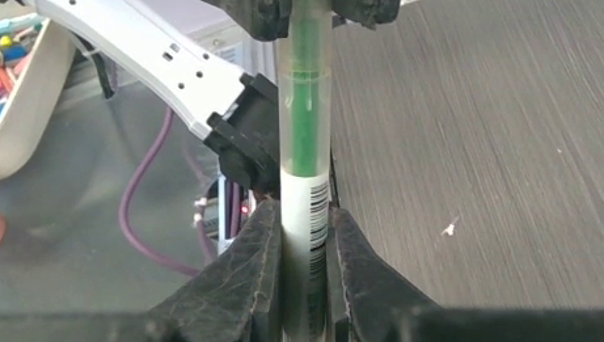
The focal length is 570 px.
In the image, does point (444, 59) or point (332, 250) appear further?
point (444, 59)

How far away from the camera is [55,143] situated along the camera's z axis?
2.622 feet

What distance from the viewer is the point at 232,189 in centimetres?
63.6

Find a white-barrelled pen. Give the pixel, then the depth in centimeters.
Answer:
[303, 117], 10.7 centimeters

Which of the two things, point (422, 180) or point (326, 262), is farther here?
point (422, 180)

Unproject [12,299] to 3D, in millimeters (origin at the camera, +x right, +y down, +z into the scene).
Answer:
(-335, 148, 668)

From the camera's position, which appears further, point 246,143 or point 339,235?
point 246,143

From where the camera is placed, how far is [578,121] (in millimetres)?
533

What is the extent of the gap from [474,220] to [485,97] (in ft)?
0.471

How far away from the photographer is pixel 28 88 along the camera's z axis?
0.758 meters

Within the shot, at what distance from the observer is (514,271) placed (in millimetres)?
480

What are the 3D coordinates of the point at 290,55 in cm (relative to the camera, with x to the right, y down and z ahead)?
(-0.2, -2.1, 10.2)

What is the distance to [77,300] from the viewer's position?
63.2 centimetres

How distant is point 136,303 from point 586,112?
0.492 meters

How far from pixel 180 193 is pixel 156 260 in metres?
0.084

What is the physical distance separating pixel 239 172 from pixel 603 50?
1.278 ft

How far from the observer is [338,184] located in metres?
0.594

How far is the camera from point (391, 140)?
0.600 meters
